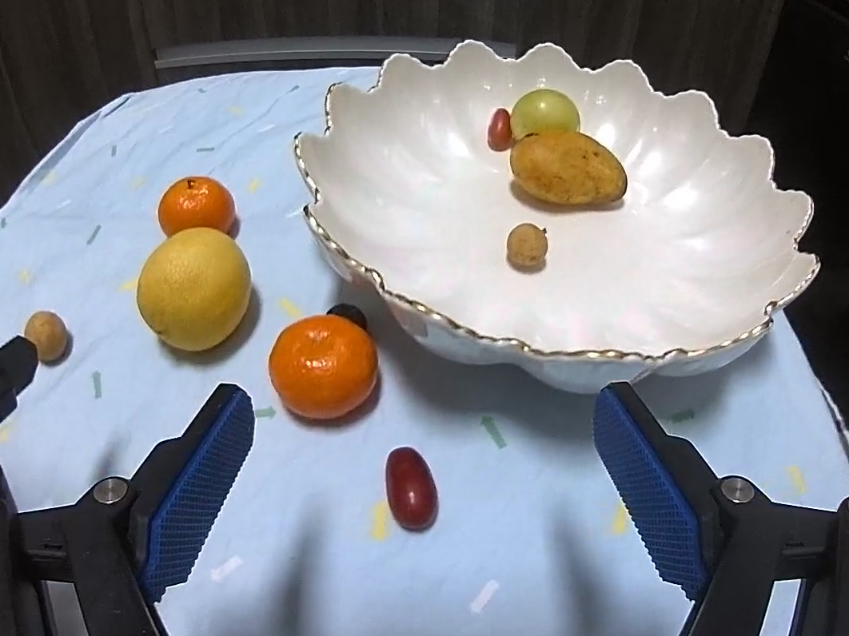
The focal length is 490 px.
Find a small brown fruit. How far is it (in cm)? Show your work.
Location: (527, 246)
Edge pixels: (527, 222), (527, 272)
Apparent span = 272 - 222 = 50 px
Physical span: about 2.6 cm
Distance from the camera = focal length * physical span / apparent span = 490 * 2.6 / 50 = 25.5 cm
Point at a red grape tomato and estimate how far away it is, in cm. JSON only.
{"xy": [410, 486], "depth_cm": 16.9}
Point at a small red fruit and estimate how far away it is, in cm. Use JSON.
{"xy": [499, 127], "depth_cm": 34.5}
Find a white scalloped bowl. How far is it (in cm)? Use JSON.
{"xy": [694, 293], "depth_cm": 24.4}
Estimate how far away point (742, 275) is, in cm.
22.8
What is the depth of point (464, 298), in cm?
24.7
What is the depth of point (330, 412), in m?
0.19
